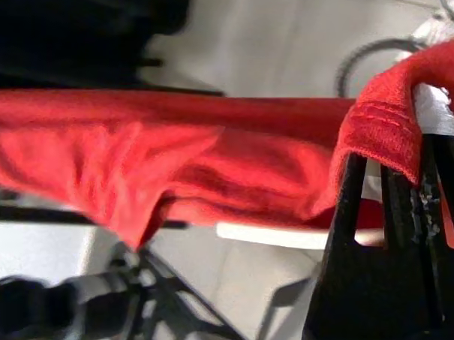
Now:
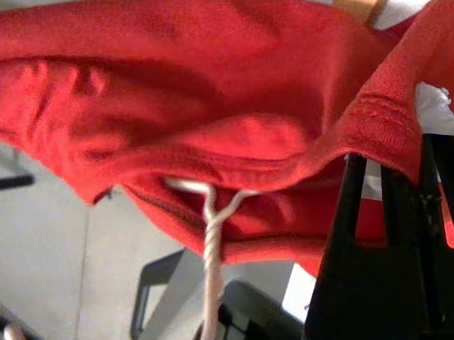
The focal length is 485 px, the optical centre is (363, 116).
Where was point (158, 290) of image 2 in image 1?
[284, 310]
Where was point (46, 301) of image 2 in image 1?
hidden
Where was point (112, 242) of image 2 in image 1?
[239, 287]
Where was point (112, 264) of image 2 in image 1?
[235, 308]
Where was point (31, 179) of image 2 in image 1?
[185, 226]
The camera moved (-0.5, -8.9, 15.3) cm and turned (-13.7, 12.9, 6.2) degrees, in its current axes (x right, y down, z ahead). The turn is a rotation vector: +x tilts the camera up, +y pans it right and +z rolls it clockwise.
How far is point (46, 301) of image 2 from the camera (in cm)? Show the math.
In image 1: hidden, so can't triangulate
Estimated depth: about 124.7 cm
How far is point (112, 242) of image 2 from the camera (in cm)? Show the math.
In image 1: (239, 287)
Lens distortion: small
With the camera's turn undone = (239, 287) rotated by (13.7, -12.9, -6.2) degrees = (139, 191)
Parallax in y = 191 - 242 = -51 px
Pixels from centre = 191 - 116 = 75 px
Depth = (focal length * move down - pixels from centre * move ahead) / parallax = (485 * (-8.9) - 75 * 15.3) / (-51) = (-4316.5 - 1147.5) / (-51) = -5464 / (-51) = 107.1 cm
